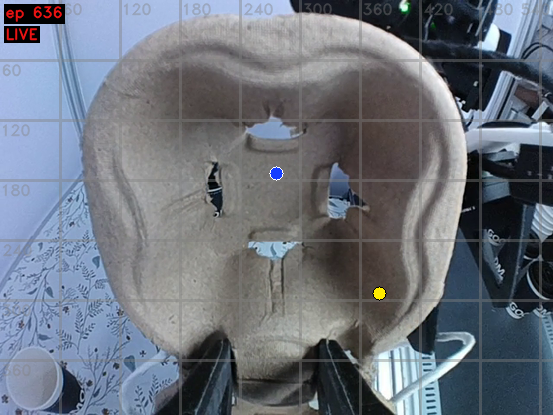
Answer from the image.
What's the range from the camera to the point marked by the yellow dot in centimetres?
9.1 cm

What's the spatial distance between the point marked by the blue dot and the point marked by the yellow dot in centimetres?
5.4 cm

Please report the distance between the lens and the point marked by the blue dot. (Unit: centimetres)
10.2 cm

